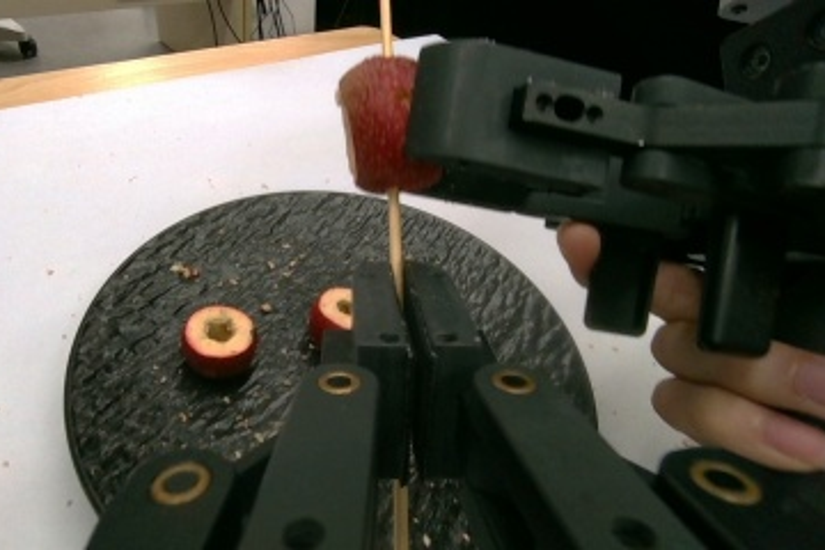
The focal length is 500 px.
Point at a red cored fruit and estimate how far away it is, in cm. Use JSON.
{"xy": [218, 338], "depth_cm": 19.9}
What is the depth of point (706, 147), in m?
0.086
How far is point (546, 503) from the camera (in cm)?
4.8
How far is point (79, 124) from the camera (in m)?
0.334
